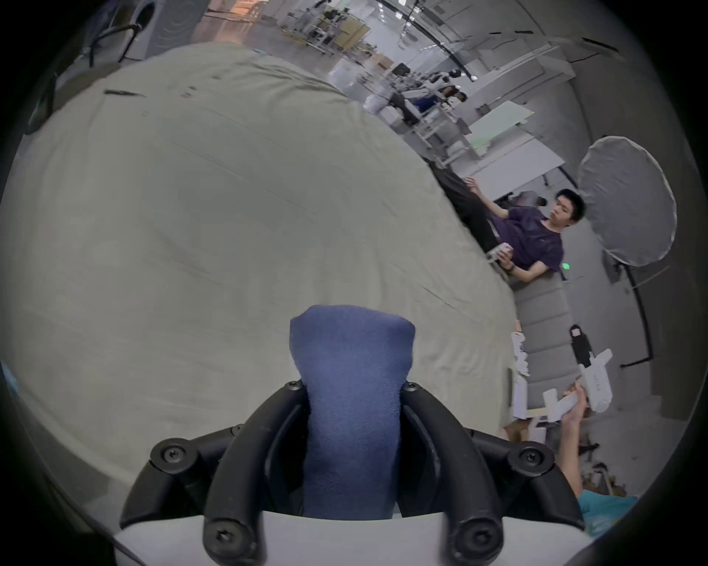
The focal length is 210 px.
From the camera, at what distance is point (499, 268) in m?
1.050

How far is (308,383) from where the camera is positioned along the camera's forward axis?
3.61 inches

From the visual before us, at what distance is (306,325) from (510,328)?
113.3 cm

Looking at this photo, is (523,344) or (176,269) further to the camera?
(523,344)

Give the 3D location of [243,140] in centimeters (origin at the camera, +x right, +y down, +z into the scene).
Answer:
(-18.9, -24.4, 26.9)

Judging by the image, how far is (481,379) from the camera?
1.624ft

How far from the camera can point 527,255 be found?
0.935 m

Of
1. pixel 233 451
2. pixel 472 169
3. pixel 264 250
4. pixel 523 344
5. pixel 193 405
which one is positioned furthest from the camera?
pixel 472 169

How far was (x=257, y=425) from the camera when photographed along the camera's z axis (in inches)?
2.36

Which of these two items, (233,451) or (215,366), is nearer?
(233,451)

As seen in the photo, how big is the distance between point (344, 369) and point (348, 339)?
0.049 feet

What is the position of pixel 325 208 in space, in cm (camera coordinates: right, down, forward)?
(-4.8, -12.6, 33.1)

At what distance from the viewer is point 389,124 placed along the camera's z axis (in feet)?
7.771

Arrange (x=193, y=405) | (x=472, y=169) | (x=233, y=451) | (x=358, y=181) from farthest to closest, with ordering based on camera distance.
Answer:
(x=472, y=169) > (x=358, y=181) > (x=193, y=405) > (x=233, y=451)

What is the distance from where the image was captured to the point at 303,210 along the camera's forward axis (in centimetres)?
30.0

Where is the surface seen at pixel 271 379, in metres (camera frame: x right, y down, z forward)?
(-0.087, 0.101, 0.196)

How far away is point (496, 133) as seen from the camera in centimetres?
251.8

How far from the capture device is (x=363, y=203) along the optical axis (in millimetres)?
402

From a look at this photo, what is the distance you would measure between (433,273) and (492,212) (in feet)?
3.122

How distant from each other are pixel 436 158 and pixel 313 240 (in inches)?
158.41

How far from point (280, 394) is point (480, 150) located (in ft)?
14.094

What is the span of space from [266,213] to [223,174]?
0.092m
